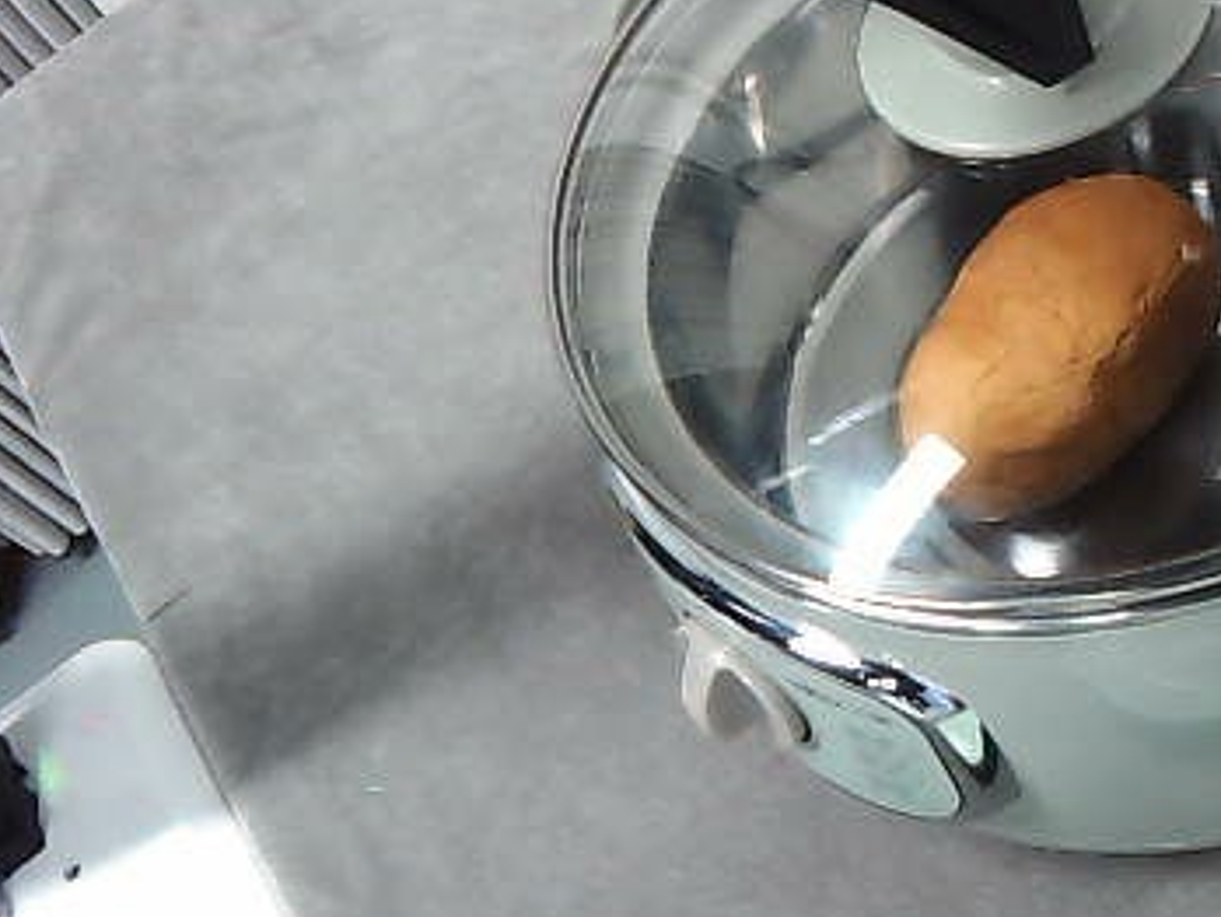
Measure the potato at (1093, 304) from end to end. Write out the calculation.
Real span ≈ 8.0 cm
Edge pixels: (954, 445), (1191, 207)
Apparent span = √((1191 − 954)² + (445 − 207)²) = 336 px
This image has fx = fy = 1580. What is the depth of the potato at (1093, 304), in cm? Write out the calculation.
Distance from the camera = focal length × real span ÷ apparent span = 1580 × 8.0 ÷ 336 = 37.6 cm
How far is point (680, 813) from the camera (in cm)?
45.2
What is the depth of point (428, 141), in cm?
61.8
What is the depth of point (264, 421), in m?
0.577
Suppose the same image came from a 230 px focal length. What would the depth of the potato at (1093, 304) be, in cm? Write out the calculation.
Distance from the camera = focal length × real span ÷ apparent span = 230 × 8.0 ÷ 336 = 5.5 cm
